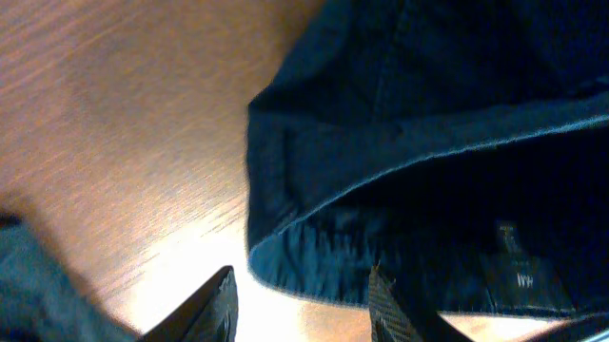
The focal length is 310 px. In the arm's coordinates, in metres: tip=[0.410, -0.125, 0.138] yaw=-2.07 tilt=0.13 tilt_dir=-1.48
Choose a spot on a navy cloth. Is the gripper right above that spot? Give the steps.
Navy cloth: at (390, 181)
Spot straight below the gripper: (283, 143)
Offset right in the image ≈ 0.072 m
Offset up in the image ≈ -0.019 m
Image right, in the arm's axes = (cos(yaw), sin(yaw)) = (cos(-2.07), sin(-2.07)) = (-0.479, -0.878)
Image up, in the arm's axes = (-sin(yaw), cos(yaw)) = (0.878, -0.479)
Move = offset right × image right + offset up × image up = 0.072 × (-0.479, -0.878) + (-0.019) × (0.878, -0.479) = (-0.051, -0.054) m
Goal = tip + move = (0.410, -0.125) + (-0.051, -0.054) = (0.359, -0.179) m
Length of the move = √((-0.051)² + (-0.054)²) = 0.074 m
Lined up (within 0.02 m)? 0.074 ≥ 0.02, so no
